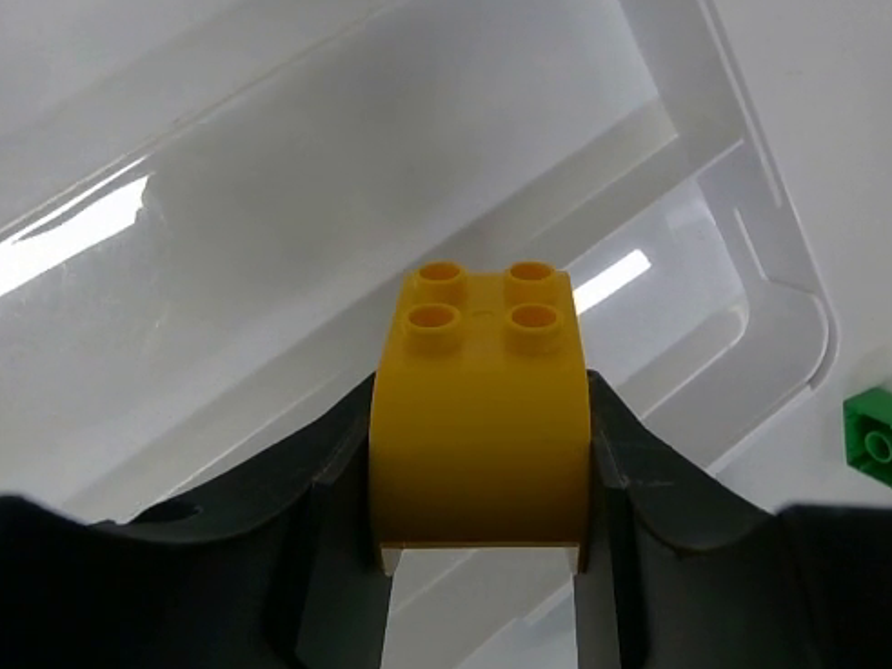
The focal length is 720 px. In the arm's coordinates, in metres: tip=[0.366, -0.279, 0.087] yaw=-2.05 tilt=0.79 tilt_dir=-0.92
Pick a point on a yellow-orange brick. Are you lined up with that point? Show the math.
Yellow-orange brick: at (475, 444)
Spot straight below the gripper: (400, 320)
Gap right in the picture: about -0.018 m (measured parallel to the ground, though from here the point appears right of the landing spot)
Gap up in the picture: about 0.006 m (measured parallel to the ground, though from here the point appears below the landing spot)
Picture right, in the arm's axes = (cos(yaw), sin(yaw)) = (cos(-2.05), sin(-2.05)) = (-0.461, -0.887)
Picture up, in the arm's axes = (-sin(yaw), cos(yaw)) = (0.887, -0.461)
Move = gap right * picture right + gap up * picture up = -0.018 * (-0.461, -0.887) + 0.006 * (0.887, -0.461) = (0.014, 0.013) m
Goal = tip + move = (0.366, -0.279) + (0.014, 0.013) = (0.380, -0.266) m
Length of the move = sqrt(0.014^2 + 0.013^2) = 0.019 m
Lined up (within 0.02 m)? 0.019 < 0.02, so yes
